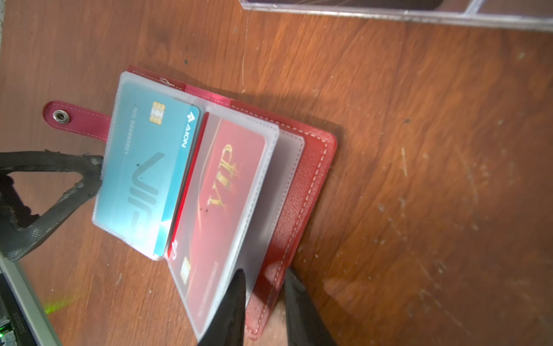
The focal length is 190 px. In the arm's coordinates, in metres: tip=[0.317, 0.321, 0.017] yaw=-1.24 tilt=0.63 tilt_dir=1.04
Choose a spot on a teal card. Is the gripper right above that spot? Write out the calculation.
Teal card: at (146, 171)
Where the gripper would land: (262, 279)
Gap right in the image ≈ -0.073 m
Gap up in the image ≈ 0.049 m
Image right, in the arm's axes = (cos(yaw), sin(yaw)) = (cos(-1.24), sin(-1.24)) = (0.325, -0.946)
Image up, in the arm's axes = (-sin(yaw), cos(yaw)) = (0.946, 0.325)
Move = gap right * image right + gap up * image up = -0.073 * (0.325, -0.946) + 0.049 * (0.946, 0.325) = (0.023, 0.085) m
Goal = tip + move = (0.317, 0.321) + (0.023, 0.085) = (0.340, 0.406) m
Length of the move = sqrt(0.023^2 + 0.085^2) = 0.088 m
Lined up (within 0.02 m)? 0.088 >= 0.02, so no
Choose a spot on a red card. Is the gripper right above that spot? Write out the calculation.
Red card: at (221, 192)
Where the gripper would land: (262, 279)
Gap right in the image ≈ -0.017 m
Gap up in the image ≈ 0.041 m
Image right, in the arm's axes = (cos(yaw), sin(yaw)) = (cos(-1.24), sin(-1.24)) = (0.325, -0.946)
Image up, in the arm's axes = (-sin(yaw), cos(yaw)) = (0.946, 0.325)
Move = gap right * image right + gap up * image up = -0.017 * (0.325, -0.946) + 0.041 * (0.946, 0.325) = (0.033, 0.029) m
Goal = tip + move = (0.317, 0.321) + (0.033, 0.029) = (0.350, 0.350) m
Length of the move = sqrt(0.033^2 + 0.029^2) = 0.044 m
Lined up (within 0.02 m)? 0.044 >= 0.02, so no
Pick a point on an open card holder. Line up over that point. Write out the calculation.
Open card holder: at (311, 179)
Where the gripper would land: (262, 279)
Gap right in the image ≈ 0.023 m
Gap up in the image ≈ 0.046 m
Image right, in the arm's axes = (cos(yaw), sin(yaw)) = (cos(-1.24), sin(-1.24)) = (0.325, -0.946)
Image up, in the arm's axes = (-sin(yaw), cos(yaw)) = (0.946, 0.325)
Move = gap right * image right + gap up * image up = 0.023 * (0.325, -0.946) + 0.046 * (0.946, 0.325) = (0.051, -0.007) m
Goal = tip + move = (0.317, 0.321) + (0.051, -0.007) = (0.368, 0.314) m
Length of the move = sqrt(0.051^2 + (-0.007)^2) = 0.051 m
Lined up before the move (within 0.02 m)? 0.051 >= 0.02, so no
